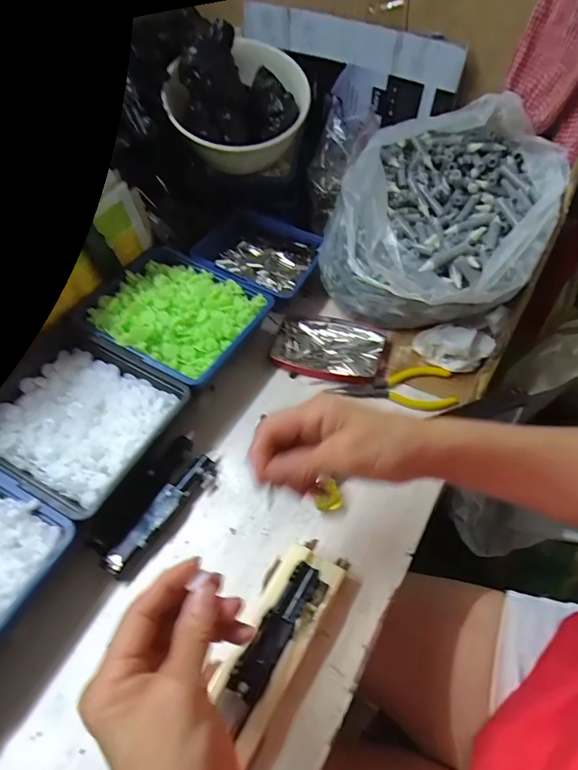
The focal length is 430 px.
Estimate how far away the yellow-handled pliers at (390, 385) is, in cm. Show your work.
Edges: (329, 389), (457, 403)
True size parallel to the image plane ≈ 13.1 cm
Size in pixels = √((457 − 329)² + (403 − 389)²) = 129 px
Depth = focal length × true size ÷ size in pixels = 430 × 13.1 ÷ 129 = 43.7 cm
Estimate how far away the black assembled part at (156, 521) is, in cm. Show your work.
Edges: (103, 566), (215, 462)
True size parallel to the image plane ≈ 13.2 cm
Size in pixels = √((215 − 103)² + (566 − 462)²) = 153 px
Depth = focal length × true size ÷ size in pixels = 430 × 13.2 ÷ 153 = 37.1 cm
